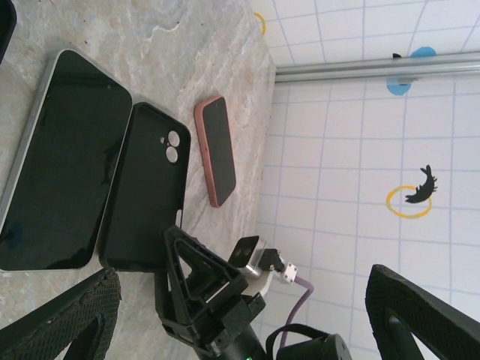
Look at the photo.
Along the gripper's forward direction, how far do the fingertips have left to the empty black phone case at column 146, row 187?
(A) 3.8 cm
(B) 17.8 cm
(C) 8.3 cm
(D) 1.8 cm
Answer:
(B)
Moving forward 21 cm along where it's aimed, does the hand stay short of the red-cased phone?
(A) Yes
(B) No
Answer:
(A)
The empty black phone case: left or right of the hand?
(A) left
(B) right
Answer:
(A)
Tell me the sideways distance I'd have to cover to line up with the red-cased phone.
(A) right by 3.4 cm
(B) left by 3.4 cm
Answer:
(B)
